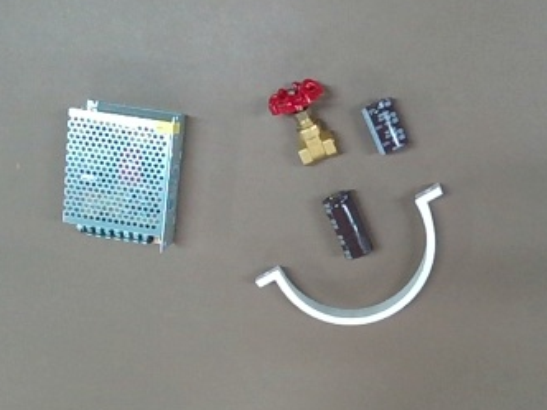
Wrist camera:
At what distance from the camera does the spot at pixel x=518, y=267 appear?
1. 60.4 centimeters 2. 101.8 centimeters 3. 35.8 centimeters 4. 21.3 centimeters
1. 60.4 centimeters

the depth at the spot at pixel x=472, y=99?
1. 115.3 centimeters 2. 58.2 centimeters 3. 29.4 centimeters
2. 58.2 centimeters

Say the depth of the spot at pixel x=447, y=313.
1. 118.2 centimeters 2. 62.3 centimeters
2. 62.3 centimeters

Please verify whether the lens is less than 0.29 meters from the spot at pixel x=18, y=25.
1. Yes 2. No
2. No

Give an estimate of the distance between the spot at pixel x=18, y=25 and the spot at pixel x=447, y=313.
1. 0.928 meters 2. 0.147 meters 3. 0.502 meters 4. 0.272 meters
3. 0.502 meters

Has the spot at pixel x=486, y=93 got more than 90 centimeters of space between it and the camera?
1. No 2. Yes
1. No

